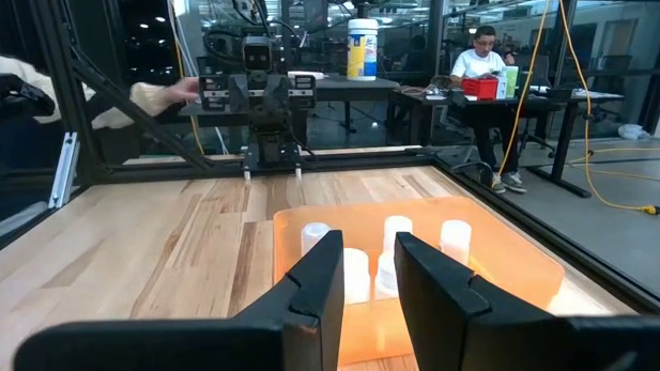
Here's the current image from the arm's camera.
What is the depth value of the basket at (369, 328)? 10.8in
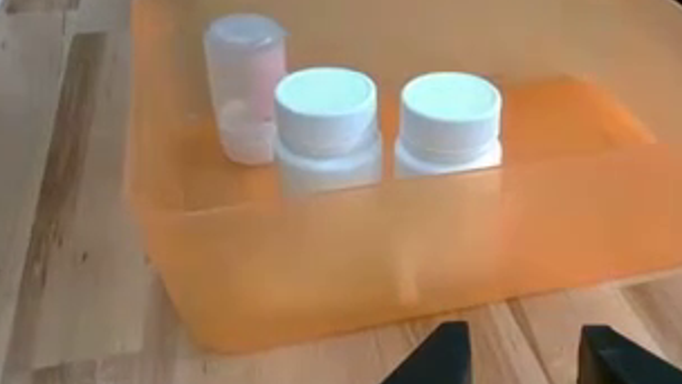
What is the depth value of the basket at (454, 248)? 9.7in
